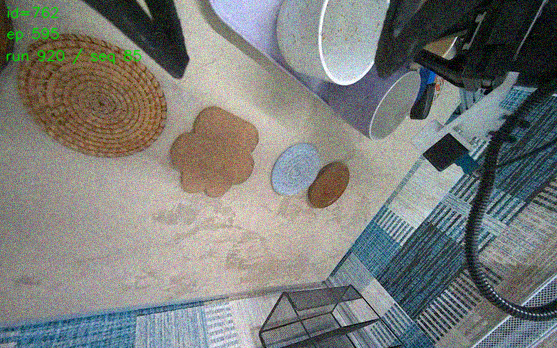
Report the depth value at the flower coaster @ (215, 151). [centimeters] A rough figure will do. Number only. 27
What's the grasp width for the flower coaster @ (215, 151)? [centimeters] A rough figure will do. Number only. 12
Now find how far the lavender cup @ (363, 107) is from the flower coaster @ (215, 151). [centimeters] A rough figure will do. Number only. 21
